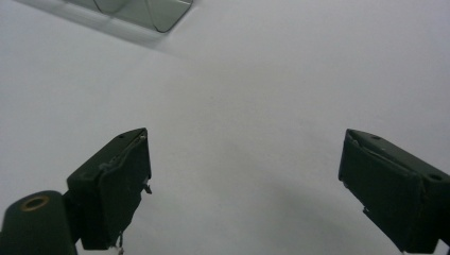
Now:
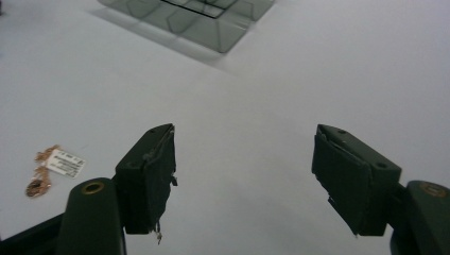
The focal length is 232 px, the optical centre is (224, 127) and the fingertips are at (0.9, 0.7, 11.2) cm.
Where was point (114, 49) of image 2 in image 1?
[32, 37]
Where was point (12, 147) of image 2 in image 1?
out of view
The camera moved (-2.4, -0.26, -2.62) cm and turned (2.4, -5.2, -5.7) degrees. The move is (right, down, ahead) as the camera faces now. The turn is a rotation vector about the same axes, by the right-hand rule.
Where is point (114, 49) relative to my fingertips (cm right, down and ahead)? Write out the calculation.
Same point in image 1: (32, 37)
Lens distortion: small
Without the rotation = (32, 37) rotated by (-2.4, 5.2, 5.7) degrees = (76, 37)
Shift in x = 76 - 114 = -38 px
Pixels from centre = 76 - 224 = -148 px
Depth = (focal length * move right - pixels from centre * move ahead) / shift = (232 * (-2.4) - (-148) * (-2.62)) / (-38) = (-556.8 - 387.76) / (-38) = -944.56 / (-38) = 24.9 cm
Right of the camera ≈ -12.0 cm
Down from the camera ≈ -8.4 cm
Offset = (right, down, depth) - fingertips = (-12.0, -8.4, 24.9) - (0.9, 0.7, 11.2) = (-12.9, -9.1, 13.7) cm
Would the fingertips close on that exact spot? no
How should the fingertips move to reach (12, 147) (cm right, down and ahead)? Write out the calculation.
Same point in image 1: out of view, so can't triangulate
Depth ≈ 19.0 cm
Right of the camera ≈ -17.6 cm
Down from the camera ≈ 1.7 cm
Offset = (right, down, depth) - fingertips = (-17.6, 1.7, 19.0) - (0.9, 0.7, 11.2) = (-18.5, 1.0, 7.8) cm
Would the fingertips close on that exact spot? no
